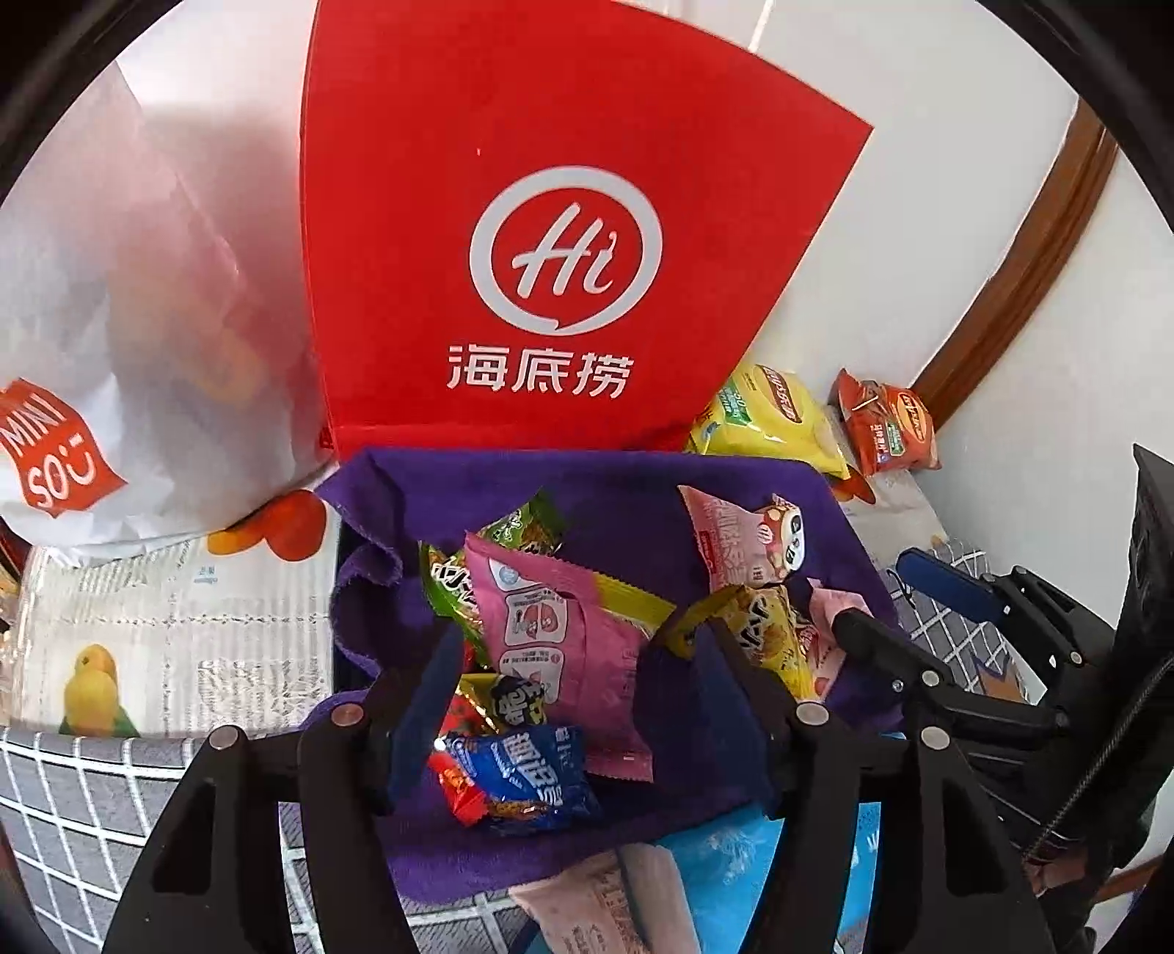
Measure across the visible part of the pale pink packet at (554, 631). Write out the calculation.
Physical size ≈ 9.8 cm
Edges: (468, 535), (632, 719)
Size in pixels = √((632 − 468)² + (719 − 535)²) = 246 px
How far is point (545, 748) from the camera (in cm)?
14.0
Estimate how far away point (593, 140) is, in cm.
12.7
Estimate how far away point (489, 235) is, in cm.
15.5
